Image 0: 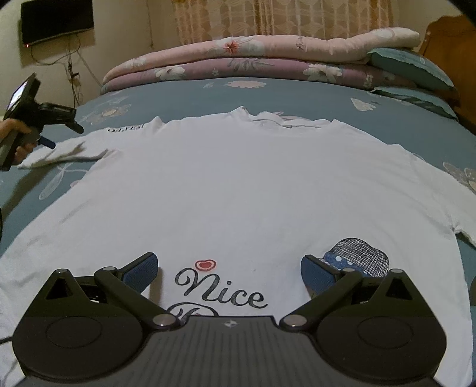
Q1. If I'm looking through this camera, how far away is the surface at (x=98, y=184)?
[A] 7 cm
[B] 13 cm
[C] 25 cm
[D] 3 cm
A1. C

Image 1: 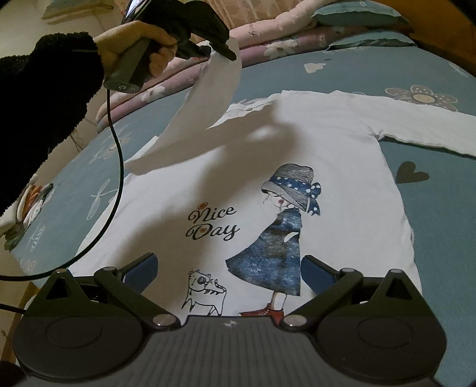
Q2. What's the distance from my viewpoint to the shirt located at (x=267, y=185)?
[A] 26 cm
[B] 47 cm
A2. A

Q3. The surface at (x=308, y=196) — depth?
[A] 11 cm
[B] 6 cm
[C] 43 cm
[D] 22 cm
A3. D

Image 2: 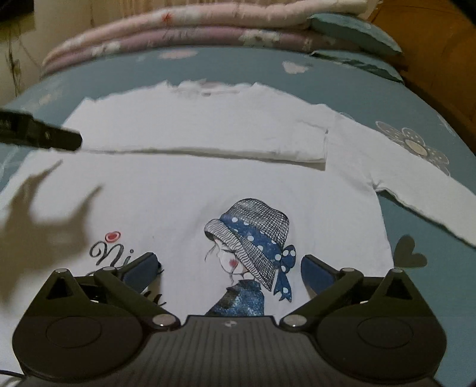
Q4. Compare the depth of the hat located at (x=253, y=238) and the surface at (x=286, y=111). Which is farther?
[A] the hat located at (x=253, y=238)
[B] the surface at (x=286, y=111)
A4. B

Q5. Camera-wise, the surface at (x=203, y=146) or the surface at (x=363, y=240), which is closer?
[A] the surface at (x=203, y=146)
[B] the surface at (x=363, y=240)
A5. B

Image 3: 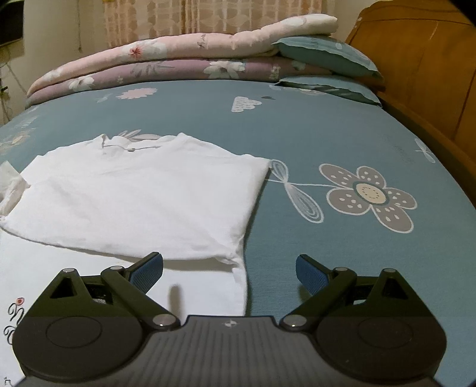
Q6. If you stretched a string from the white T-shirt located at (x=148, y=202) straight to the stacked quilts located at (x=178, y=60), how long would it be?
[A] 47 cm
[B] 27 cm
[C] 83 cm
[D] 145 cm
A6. C

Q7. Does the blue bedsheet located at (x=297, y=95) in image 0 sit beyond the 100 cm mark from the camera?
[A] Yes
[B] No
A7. B

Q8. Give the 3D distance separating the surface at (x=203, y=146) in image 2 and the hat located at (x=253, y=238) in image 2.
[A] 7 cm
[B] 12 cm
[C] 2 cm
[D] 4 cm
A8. B

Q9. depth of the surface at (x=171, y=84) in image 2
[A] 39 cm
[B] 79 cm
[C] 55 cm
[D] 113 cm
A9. A

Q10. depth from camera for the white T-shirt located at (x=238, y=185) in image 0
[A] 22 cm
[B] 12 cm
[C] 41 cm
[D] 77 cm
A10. A

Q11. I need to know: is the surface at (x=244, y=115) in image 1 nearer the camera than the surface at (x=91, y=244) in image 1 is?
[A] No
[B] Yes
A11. A

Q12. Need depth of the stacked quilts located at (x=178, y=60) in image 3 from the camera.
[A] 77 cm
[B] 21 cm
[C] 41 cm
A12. A

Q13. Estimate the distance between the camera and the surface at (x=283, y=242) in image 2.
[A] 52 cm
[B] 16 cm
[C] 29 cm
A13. B

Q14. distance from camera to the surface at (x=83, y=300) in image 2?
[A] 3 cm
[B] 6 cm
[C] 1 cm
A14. B

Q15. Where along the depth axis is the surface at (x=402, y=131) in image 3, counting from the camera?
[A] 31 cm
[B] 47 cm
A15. B

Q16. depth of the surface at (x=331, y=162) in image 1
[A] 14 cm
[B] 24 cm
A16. B

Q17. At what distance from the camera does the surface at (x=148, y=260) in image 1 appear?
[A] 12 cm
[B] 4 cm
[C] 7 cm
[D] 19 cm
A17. A

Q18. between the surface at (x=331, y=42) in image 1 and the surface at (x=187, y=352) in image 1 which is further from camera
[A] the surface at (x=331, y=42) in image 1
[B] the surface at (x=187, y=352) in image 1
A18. A

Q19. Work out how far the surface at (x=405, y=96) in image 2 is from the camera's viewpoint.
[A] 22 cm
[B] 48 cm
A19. B

